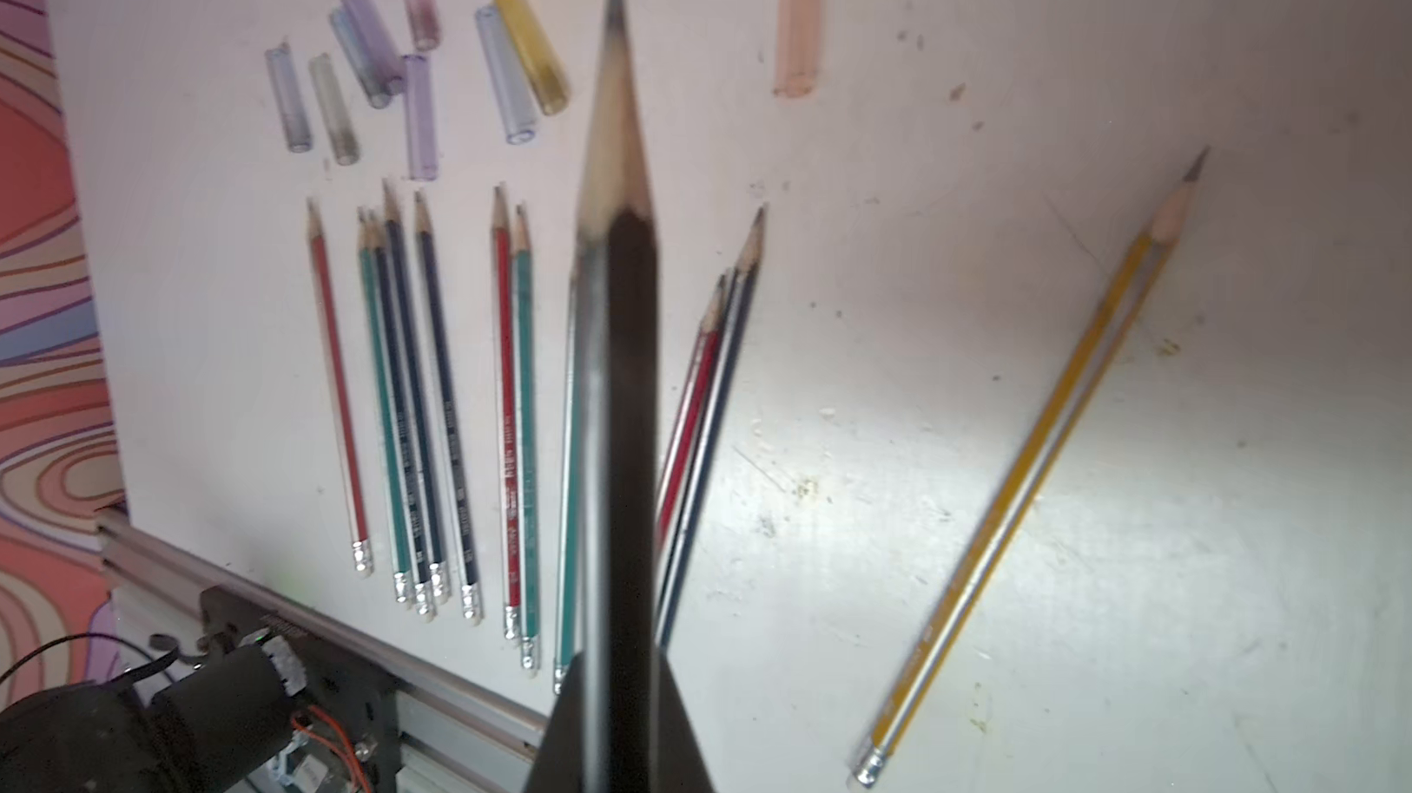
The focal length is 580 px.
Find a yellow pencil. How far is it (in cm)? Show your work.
Position in the image: (1027, 477)
Endpoints: (858, 785), (1204, 152)
Size in the image = sqrt((1204 - 858)^2 + (785 - 152)^2) = 721 px
Real size: about 18.8 cm
Distance from the camera = focal length * real size / size in the image = 580 * 18.8 / 721 = 15.1 cm
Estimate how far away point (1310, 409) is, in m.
0.127
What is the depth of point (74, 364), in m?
0.500
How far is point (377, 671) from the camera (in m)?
0.312
